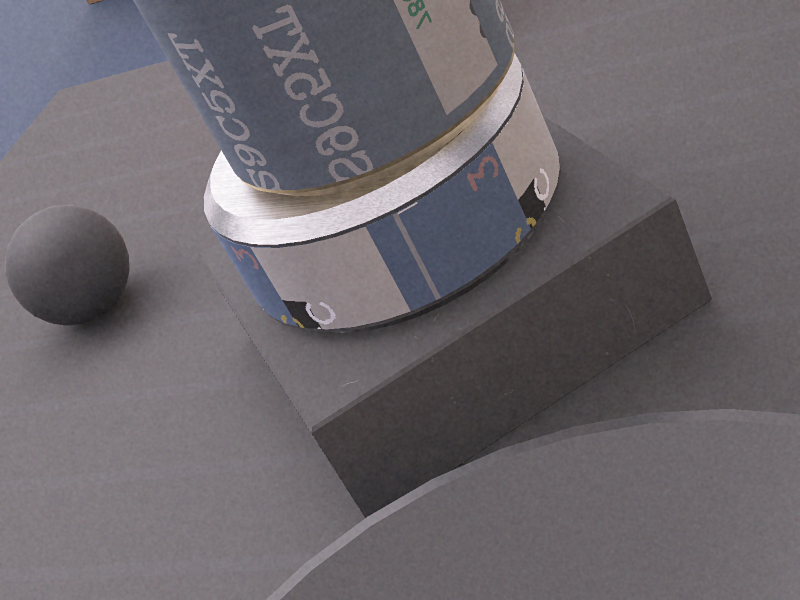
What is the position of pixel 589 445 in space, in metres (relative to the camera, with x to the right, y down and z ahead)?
(0.038, 0.029, 0.264)

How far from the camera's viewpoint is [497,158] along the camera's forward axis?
11.58 inches

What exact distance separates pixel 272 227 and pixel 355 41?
0.050 meters

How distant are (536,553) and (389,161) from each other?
88mm

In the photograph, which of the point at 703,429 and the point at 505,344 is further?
the point at 505,344

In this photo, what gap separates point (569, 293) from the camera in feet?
0.988

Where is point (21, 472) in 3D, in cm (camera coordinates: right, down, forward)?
(-11.1, 5.1, 38.7)

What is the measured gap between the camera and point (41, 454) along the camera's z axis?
391 millimetres

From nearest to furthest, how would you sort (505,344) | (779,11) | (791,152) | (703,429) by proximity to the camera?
(703,429)
(505,344)
(791,152)
(779,11)

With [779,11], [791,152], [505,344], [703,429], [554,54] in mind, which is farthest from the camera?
[554,54]

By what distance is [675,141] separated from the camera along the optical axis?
37.9 cm

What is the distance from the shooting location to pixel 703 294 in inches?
12.46

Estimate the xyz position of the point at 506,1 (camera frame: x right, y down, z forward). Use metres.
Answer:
(0.041, -0.114, 0.501)

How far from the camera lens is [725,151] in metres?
0.365

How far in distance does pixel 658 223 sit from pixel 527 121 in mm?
38

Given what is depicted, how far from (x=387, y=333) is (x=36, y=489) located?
0.132 meters

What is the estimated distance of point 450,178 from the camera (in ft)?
0.942

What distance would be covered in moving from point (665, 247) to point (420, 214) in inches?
2.38

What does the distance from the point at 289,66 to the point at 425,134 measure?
33 millimetres

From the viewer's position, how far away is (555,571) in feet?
0.849

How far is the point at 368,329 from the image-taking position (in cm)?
30.9

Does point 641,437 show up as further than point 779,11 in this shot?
No

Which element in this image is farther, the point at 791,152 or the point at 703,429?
the point at 791,152
